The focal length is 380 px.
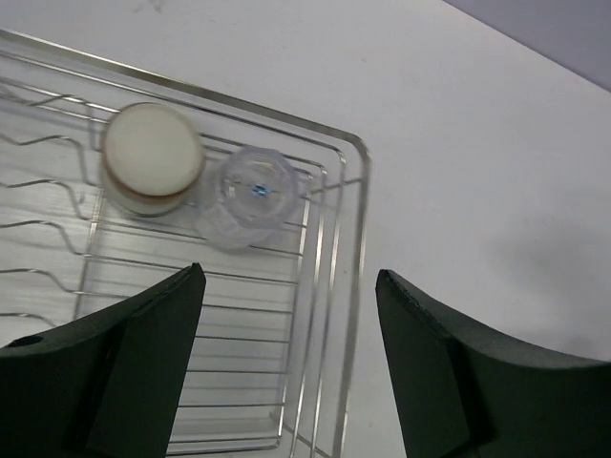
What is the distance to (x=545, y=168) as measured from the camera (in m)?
0.60

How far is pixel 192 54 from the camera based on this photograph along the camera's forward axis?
0.39 m

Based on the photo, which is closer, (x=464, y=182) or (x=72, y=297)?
(x=72, y=297)

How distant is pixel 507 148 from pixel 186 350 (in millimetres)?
588

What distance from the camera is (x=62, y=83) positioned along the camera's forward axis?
1.101 ft

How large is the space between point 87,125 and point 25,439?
0.35m

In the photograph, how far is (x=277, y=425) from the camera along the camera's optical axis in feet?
1.27

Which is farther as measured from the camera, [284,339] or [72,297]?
[284,339]

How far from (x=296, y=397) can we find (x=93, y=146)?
32.1 centimetres

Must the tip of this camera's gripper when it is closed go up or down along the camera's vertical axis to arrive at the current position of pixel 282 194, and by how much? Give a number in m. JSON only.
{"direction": "up", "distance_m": 0.047}

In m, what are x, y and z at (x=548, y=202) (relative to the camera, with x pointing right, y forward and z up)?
(0.394, 0.596, 0.046)

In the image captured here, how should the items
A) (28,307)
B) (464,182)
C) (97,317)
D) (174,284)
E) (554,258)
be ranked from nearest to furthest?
(97,317) → (174,284) → (28,307) → (464,182) → (554,258)

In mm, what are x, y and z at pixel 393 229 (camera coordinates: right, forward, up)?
(112, 468, 3)

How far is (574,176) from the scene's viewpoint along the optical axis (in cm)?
63.1

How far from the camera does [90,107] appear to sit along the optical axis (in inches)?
13.47

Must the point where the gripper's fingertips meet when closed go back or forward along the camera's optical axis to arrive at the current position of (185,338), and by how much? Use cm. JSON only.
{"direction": "back", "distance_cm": 2.0}

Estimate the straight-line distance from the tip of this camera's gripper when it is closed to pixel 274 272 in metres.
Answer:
0.25

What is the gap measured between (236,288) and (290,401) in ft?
0.44

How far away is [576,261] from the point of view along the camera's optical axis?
0.61m

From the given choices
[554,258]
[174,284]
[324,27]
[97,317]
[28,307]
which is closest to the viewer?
[97,317]

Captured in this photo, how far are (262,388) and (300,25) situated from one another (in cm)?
41.3

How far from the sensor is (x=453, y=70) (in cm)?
53.8

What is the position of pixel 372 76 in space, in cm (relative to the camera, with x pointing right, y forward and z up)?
(8.8, 47.8, 19.9)

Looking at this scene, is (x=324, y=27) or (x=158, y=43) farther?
(x=324, y=27)

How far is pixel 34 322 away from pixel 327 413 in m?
0.30

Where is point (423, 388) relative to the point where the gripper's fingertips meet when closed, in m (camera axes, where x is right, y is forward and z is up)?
(0.036, -0.056, -0.022)

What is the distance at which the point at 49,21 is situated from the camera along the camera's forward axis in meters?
0.34
